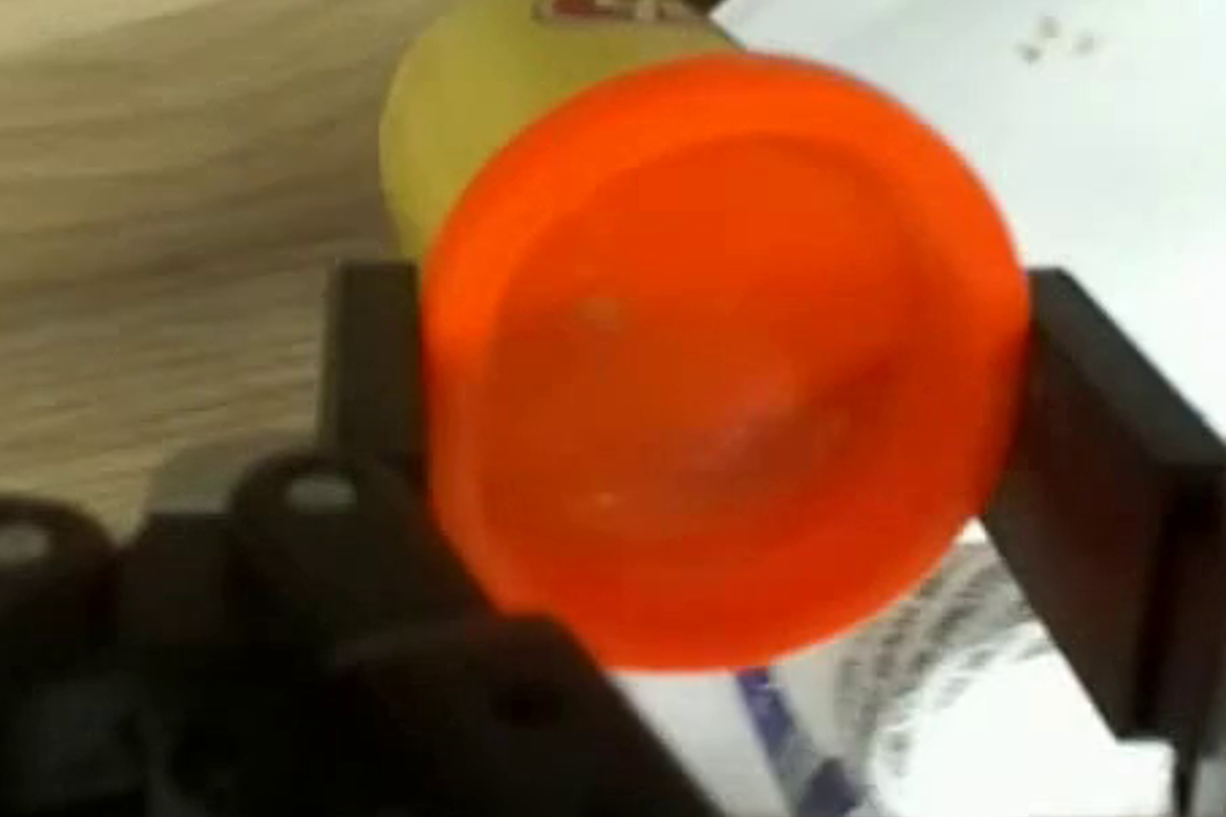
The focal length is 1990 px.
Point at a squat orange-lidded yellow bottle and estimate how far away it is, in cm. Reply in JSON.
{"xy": [729, 399], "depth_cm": 15.7}
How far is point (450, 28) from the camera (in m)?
0.196
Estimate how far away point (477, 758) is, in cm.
9.2
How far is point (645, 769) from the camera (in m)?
0.092
